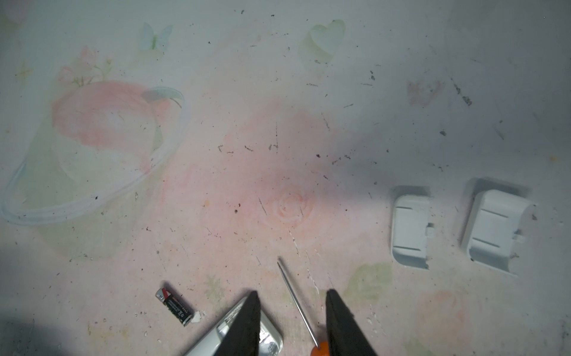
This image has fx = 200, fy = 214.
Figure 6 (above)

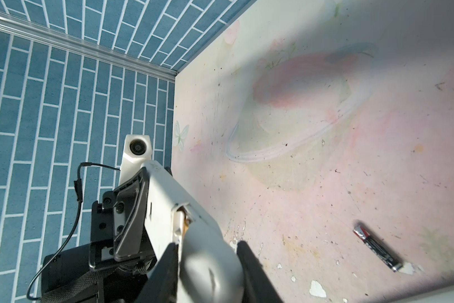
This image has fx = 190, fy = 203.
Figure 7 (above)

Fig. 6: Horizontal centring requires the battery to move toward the right.
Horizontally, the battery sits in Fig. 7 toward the right.
